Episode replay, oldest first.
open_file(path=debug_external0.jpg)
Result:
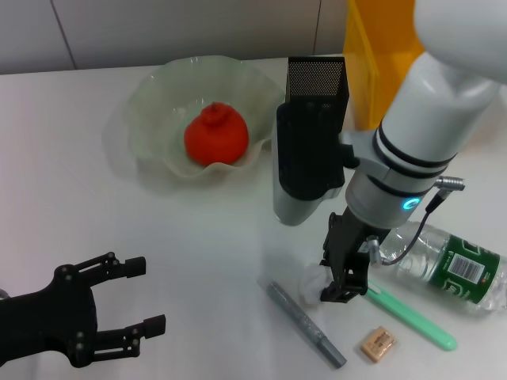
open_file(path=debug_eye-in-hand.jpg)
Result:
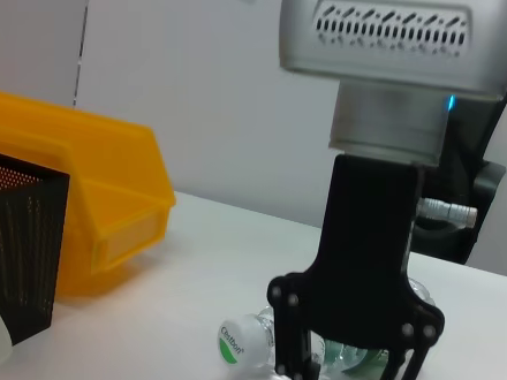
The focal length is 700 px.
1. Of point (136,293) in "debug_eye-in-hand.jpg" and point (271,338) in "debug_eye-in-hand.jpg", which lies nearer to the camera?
Point (271,338) in "debug_eye-in-hand.jpg"
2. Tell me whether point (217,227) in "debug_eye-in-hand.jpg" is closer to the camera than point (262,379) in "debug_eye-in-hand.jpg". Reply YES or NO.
NO
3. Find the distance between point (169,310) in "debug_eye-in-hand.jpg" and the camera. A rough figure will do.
54 cm
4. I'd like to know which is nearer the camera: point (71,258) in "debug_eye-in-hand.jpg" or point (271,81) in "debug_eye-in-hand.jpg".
Point (71,258) in "debug_eye-in-hand.jpg"
